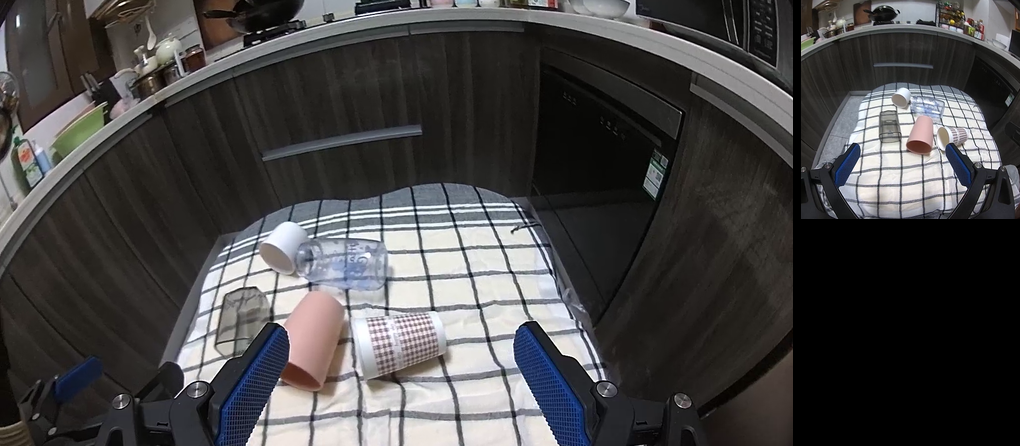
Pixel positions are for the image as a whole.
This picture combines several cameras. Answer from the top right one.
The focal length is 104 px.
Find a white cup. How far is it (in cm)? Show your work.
Location: (901, 97)
Endpoints: (896, 106), (908, 89)
Apparent size = √((908 - 896)² + (106 - 89)²) = 21 px
True size ≈ 8.4 cm
Depth = focal length × true size / apparent size = 104 × 8.4 / 21 = 41.6 cm
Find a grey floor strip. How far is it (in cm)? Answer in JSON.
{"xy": [840, 121], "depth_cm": 97.4}
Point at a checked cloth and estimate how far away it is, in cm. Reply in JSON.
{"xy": [904, 177], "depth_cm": 24.5}
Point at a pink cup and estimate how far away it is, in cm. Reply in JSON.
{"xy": [920, 134], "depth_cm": 26.3}
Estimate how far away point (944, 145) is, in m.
0.285
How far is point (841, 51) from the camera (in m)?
0.781
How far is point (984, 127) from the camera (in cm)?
35.1
